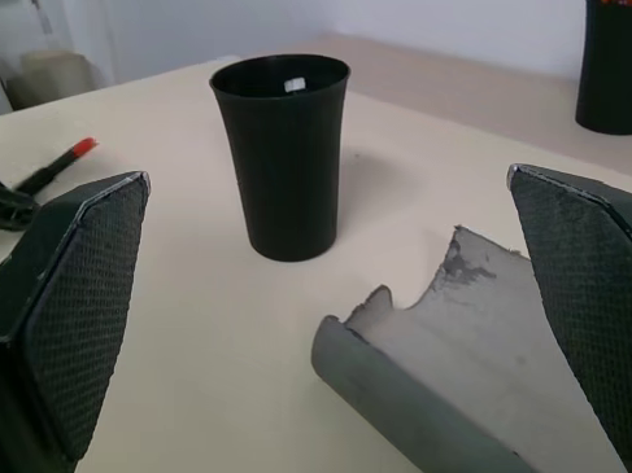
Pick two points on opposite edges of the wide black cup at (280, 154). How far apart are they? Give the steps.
Real span ≈ 13.2 cm
Edge pixels: (280, 56), (280, 259)
Span in pixels = 259 - 56 = 203 px
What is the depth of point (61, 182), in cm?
44.3
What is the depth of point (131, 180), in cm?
9.1
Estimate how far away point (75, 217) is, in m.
0.07
